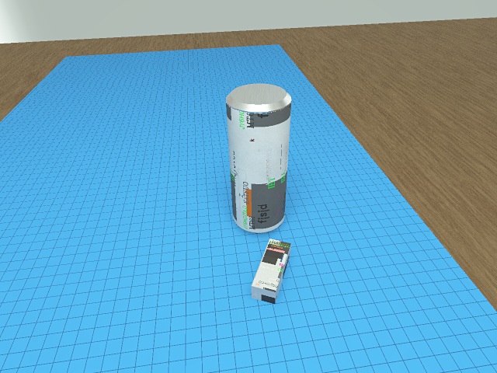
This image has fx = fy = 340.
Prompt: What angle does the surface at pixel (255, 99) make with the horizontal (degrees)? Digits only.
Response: 0

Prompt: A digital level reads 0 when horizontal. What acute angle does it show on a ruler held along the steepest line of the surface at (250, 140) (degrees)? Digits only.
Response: 90

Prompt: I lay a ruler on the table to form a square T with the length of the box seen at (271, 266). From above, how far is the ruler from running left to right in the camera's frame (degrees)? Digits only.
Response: 19

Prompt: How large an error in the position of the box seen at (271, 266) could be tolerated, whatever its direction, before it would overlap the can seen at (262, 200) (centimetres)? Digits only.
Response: 2

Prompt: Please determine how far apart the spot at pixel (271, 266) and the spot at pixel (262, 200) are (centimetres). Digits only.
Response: 6

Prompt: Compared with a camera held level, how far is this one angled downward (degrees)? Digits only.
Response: 37

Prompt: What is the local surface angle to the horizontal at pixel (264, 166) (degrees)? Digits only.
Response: 90

